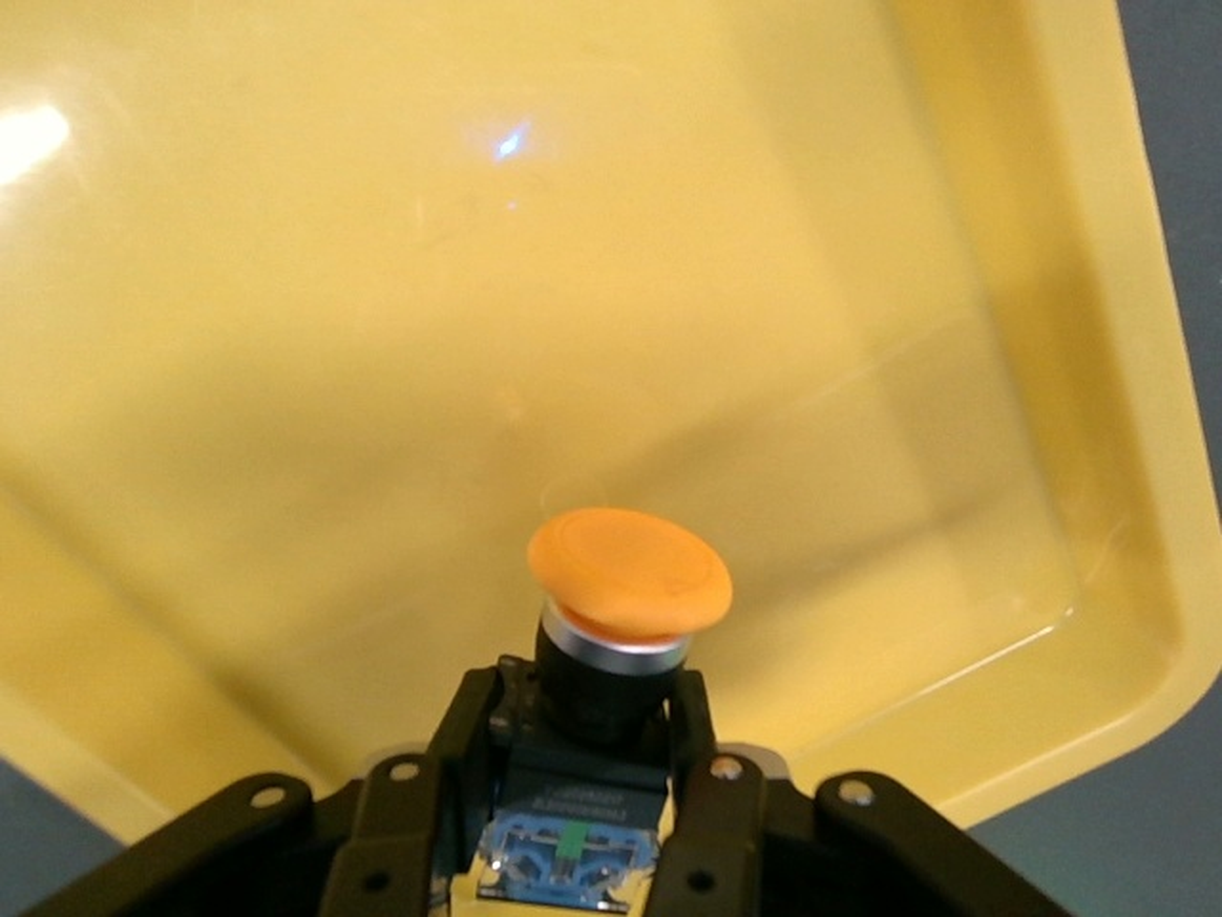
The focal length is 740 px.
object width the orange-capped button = 1.5 in
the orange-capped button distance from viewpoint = 5.3 in
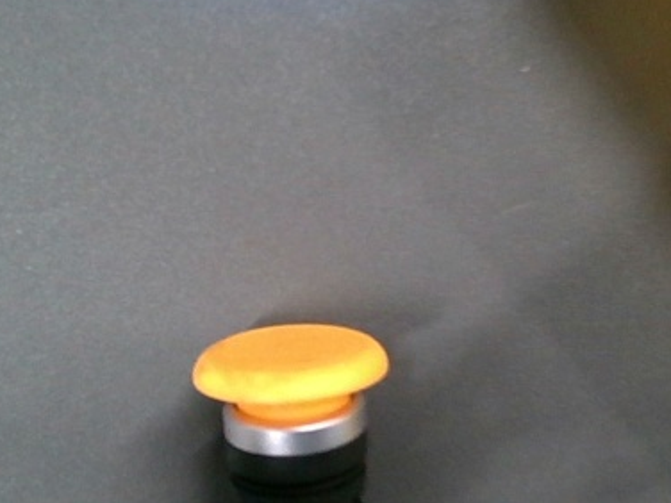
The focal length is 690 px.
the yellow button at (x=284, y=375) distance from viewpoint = 5.1 in
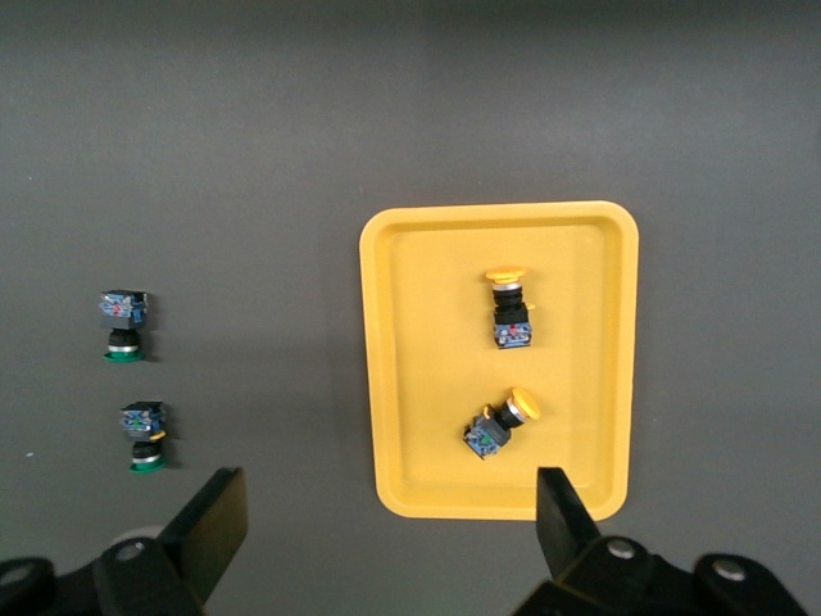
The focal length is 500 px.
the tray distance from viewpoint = 21.0 in
